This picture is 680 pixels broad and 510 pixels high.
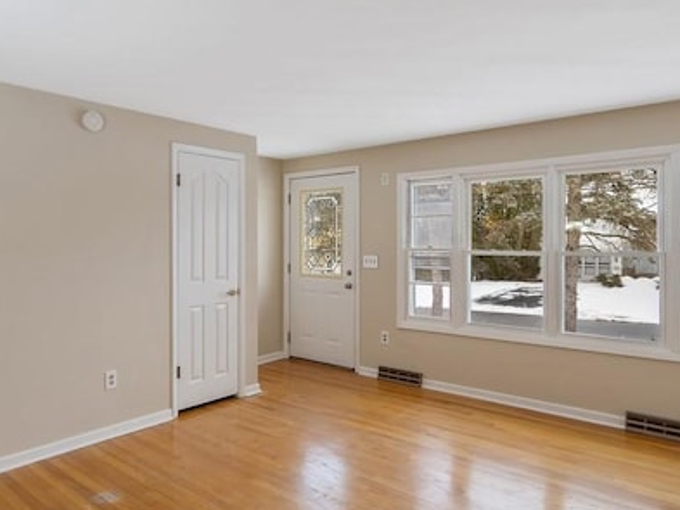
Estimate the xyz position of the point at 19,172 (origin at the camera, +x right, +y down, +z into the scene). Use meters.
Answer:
(-1.93, -0.50, 3.01)

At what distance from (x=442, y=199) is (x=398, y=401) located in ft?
6.05

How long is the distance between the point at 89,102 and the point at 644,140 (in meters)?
3.81

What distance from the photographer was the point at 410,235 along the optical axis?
4994 mm

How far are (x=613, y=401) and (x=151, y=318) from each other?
342 cm

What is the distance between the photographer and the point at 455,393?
15.1 feet

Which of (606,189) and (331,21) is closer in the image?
(331,21)

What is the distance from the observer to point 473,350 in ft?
14.8

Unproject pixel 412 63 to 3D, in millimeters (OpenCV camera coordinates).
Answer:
(379, -1022, 2771)

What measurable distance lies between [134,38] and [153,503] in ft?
7.54

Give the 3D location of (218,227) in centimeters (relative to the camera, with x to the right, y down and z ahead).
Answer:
(-102, -23, 428)

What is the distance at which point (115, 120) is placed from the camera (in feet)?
11.5

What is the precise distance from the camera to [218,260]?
428 centimetres

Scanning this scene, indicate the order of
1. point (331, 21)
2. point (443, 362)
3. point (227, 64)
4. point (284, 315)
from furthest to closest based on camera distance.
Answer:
point (284, 315), point (443, 362), point (227, 64), point (331, 21)

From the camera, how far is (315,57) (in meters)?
2.66

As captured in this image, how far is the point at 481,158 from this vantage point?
4.48m

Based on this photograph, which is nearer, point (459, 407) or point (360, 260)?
point (459, 407)

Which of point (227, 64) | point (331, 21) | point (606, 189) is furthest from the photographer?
point (606, 189)

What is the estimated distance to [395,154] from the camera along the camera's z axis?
197 inches

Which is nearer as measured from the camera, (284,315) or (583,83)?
(583,83)

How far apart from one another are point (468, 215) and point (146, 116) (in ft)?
9.15

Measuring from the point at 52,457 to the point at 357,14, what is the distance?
3.09m

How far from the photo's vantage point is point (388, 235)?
5.06 m
